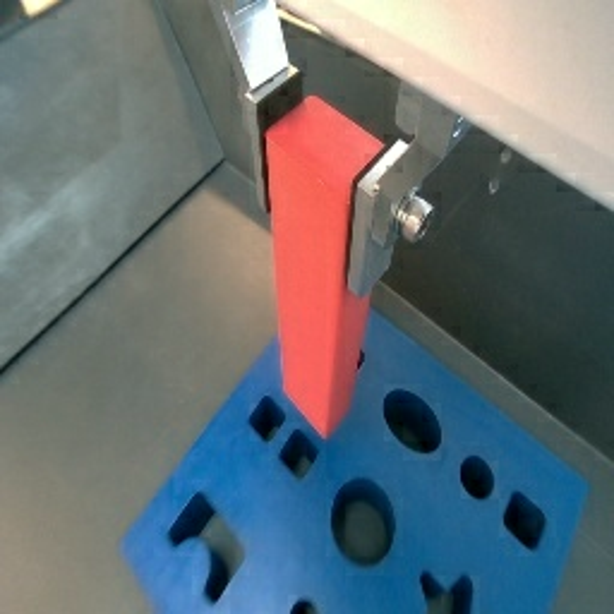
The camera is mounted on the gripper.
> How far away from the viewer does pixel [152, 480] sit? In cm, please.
Around 32.4 cm
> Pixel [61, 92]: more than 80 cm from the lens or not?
No
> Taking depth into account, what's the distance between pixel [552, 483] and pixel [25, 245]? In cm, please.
Around 51.0 cm
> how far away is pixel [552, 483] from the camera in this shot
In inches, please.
Around 9.8 in
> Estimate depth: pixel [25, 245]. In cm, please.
Around 40.0 cm
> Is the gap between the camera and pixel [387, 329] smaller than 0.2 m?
No
